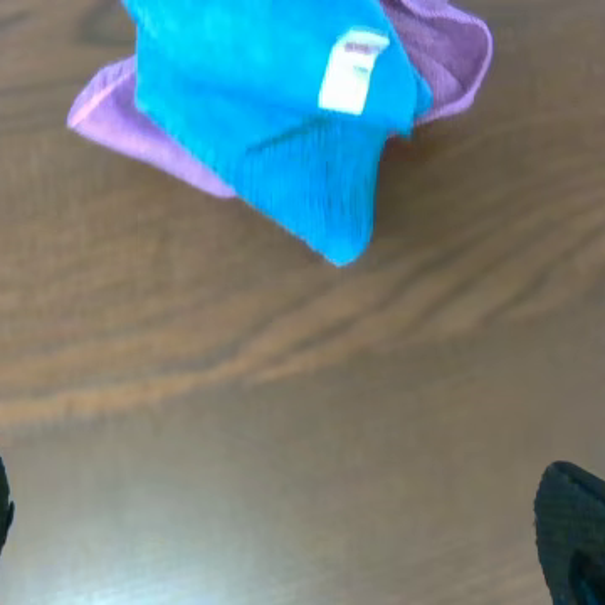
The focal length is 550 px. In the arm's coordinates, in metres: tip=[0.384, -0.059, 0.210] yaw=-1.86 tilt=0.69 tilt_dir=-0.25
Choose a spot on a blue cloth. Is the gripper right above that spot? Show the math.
Blue cloth: pixel (232, 52)
Where the gripper would land: (281, 461)
Gap right in the image ≈ -0.020 m
Gap up in the image ≈ 0.181 m
Image right, in the arm's axes = (cos(yaw), sin(yaw)) = (cos(-1.86), sin(-1.86)) = (-0.285, -0.958)
Image up, in the arm's axes = (-sin(yaw), cos(yaw)) = (0.958, -0.285)
Move = gap right × image right + gap up × image up = -0.020 × (-0.285, -0.958) + 0.181 × (0.958, -0.285) = (0.179, -0.032) m
Target = tip + move = (0.384, -0.059) + (0.179, -0.032) = (0.563, -0.091) m
Length of the move = √(0.179² + (-0.032)²) = 0.182 m
Lined up (within 0.02 m)? 0.182 ≥ 0.02, so no
